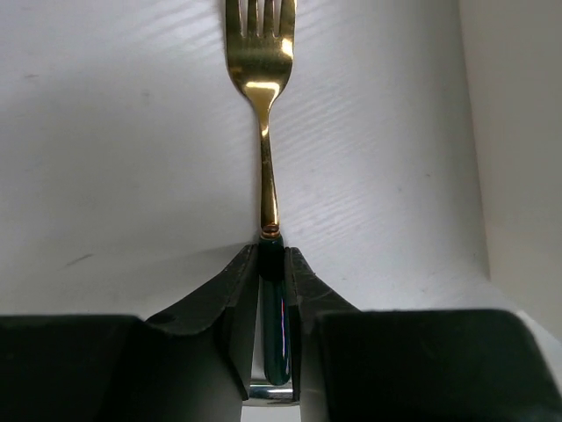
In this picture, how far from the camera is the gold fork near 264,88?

I'd estimate 12.3 cm.

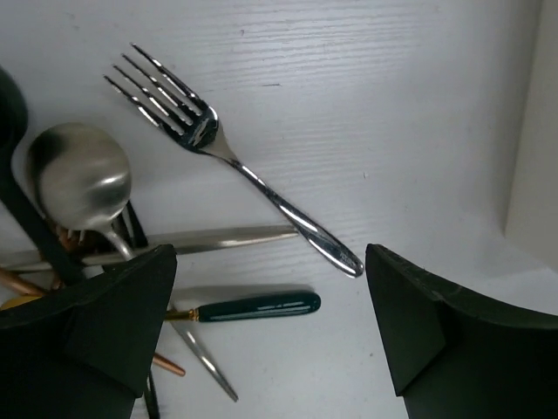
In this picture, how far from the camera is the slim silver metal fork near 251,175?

I'd estimate 19.8 cm.

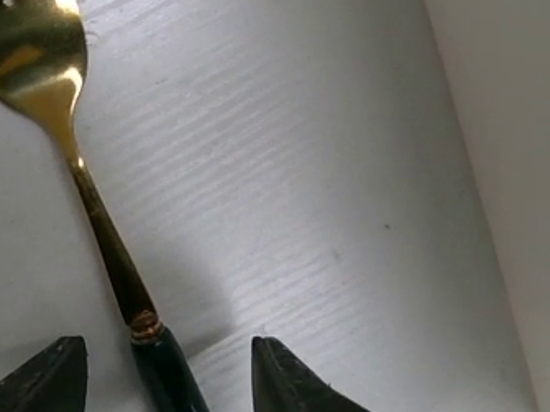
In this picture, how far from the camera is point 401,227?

I'd estimate 17.0 cm.

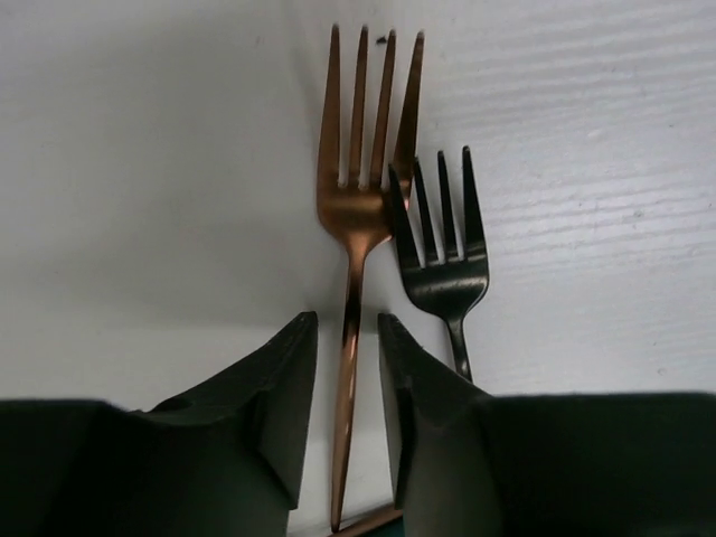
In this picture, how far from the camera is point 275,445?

I'd estimate 8.4 cm.

